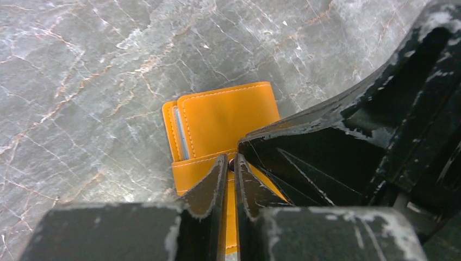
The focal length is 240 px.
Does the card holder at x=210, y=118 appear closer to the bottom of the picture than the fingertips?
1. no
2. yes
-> 1
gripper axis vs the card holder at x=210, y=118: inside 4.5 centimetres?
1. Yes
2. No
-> 1
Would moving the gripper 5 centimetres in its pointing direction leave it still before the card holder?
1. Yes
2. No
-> 2
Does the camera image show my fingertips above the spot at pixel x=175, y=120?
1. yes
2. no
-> 2
